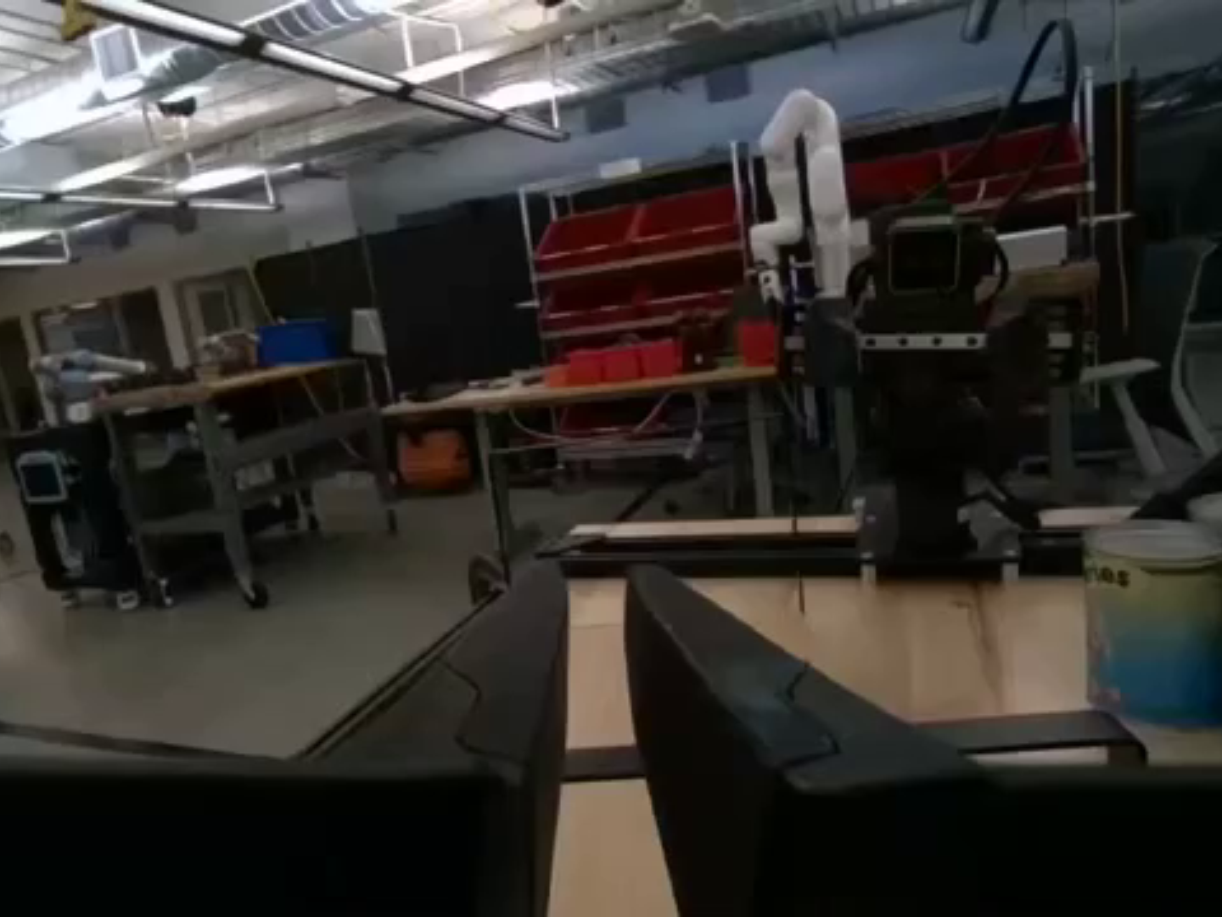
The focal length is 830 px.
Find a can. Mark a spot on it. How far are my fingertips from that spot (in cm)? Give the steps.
Where the fingertips would meet: at (611, 610), depth ≈ 11.0 cm
Can: at (1154, 561), depth ≈ 43.0 cm
Forward = object depth − fingertip depth = 43.0 − 11.0 = 32.0 cm
Right of the fingertips ≈ 31.7 cm
Down from the fingertips ≈ 3.1 cm
Total distance = √(forward² + right² + down²) = √(32.0² + 31.7² + 3.1²) = 45.1 cm
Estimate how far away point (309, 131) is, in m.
5.221
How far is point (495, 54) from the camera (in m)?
4.623
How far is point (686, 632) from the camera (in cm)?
8.4
